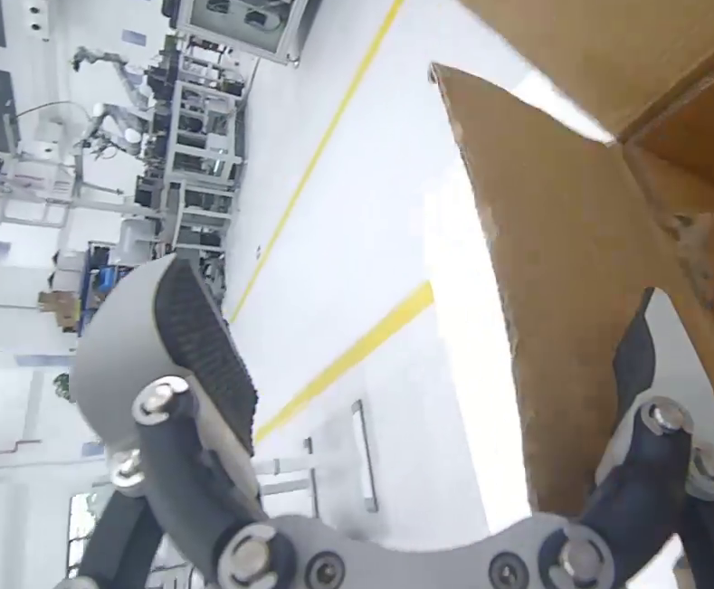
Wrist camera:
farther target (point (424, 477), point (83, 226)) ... point (83, 226)
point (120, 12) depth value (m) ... 4.86
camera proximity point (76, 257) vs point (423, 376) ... point (423, 376)
